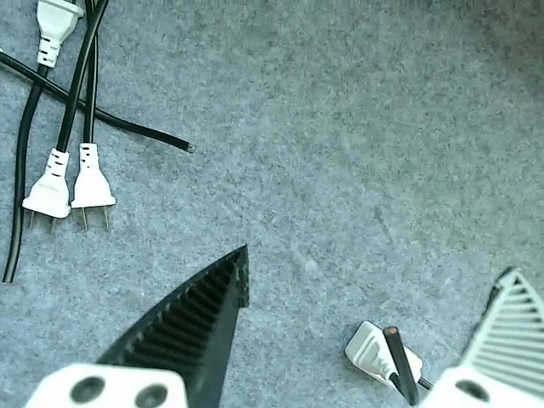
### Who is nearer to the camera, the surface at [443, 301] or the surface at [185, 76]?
surface at [185, 76]

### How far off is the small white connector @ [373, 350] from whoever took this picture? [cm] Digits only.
26.9

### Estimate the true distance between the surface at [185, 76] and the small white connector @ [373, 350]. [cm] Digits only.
22.4

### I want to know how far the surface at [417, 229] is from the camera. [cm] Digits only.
28.6

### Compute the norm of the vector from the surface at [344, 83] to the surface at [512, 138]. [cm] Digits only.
14.0

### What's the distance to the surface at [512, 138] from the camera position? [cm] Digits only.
29.3

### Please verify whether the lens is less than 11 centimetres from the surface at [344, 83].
No.

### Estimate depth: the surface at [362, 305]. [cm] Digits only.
28.5

